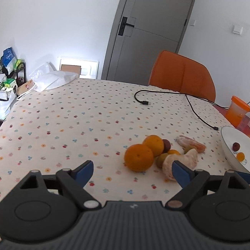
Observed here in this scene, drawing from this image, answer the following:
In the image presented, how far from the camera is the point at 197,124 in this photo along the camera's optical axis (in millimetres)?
385

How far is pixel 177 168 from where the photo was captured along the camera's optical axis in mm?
121

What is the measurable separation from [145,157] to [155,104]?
259mm

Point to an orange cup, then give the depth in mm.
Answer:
(238, 112), 448 mm

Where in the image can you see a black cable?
[173,92]

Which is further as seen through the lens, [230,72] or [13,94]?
[13,94]

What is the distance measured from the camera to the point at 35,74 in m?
1.257

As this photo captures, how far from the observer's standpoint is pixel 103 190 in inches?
6.85

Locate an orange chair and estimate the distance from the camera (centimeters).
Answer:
(183,74), 78.0 centimeters

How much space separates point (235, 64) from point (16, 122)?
4.413 ft

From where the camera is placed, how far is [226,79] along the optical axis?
0.931 metres

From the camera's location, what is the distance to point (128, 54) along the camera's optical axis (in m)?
1.558

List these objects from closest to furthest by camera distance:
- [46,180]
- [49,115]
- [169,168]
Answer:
1. [46,180]
2. [169,168]
3. [49,115]

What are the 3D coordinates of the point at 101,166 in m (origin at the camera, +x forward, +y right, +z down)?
(0.206, -0.035, 0.062)

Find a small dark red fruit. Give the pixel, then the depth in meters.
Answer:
[167,143], 0.249 meters

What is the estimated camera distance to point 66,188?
0.072 m

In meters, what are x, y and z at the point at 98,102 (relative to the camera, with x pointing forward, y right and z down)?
(0.355, -0.068, -0.056)

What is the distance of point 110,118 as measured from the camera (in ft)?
1.017

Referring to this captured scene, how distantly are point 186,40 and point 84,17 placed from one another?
4.052ft

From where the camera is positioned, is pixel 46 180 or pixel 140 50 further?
pixel 140 50

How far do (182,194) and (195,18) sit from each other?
192.7 centimetres
